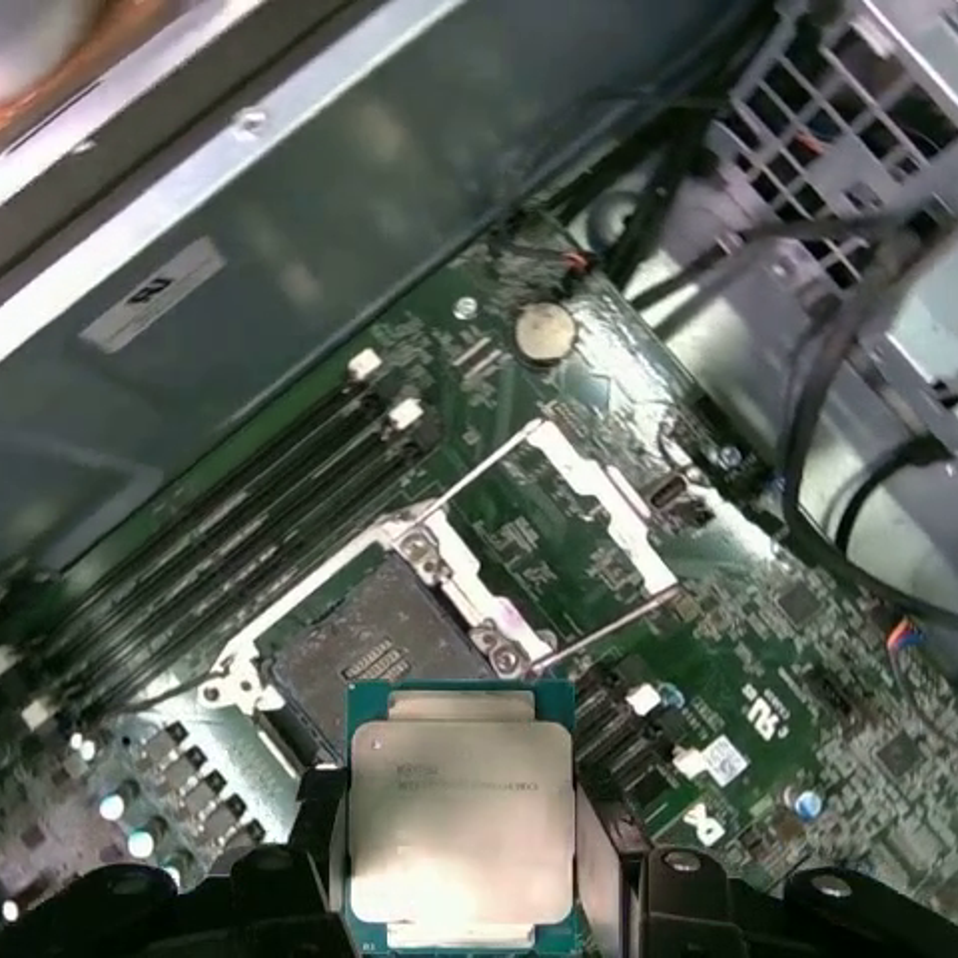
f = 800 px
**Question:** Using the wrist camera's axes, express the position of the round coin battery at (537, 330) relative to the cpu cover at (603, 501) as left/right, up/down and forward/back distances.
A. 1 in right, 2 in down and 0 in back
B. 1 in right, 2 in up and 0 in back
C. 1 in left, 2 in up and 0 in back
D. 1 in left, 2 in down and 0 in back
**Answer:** C. 1 in left, 2 in up and 0 in back

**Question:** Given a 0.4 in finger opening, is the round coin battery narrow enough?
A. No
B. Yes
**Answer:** A. No

